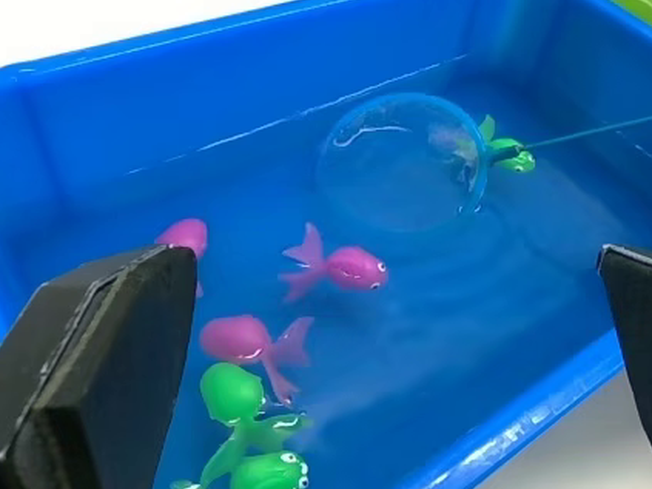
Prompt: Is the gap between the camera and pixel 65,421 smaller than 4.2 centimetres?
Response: no

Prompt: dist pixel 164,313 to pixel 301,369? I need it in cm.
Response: roughly 12.7 centimetres

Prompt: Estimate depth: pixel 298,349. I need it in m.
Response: roughly 0.212 metres

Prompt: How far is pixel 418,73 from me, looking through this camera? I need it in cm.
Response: roughly 30.3 centimetres

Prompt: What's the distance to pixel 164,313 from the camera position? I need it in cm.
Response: roughly 8.5 centimetres

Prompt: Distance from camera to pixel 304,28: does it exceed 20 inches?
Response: no

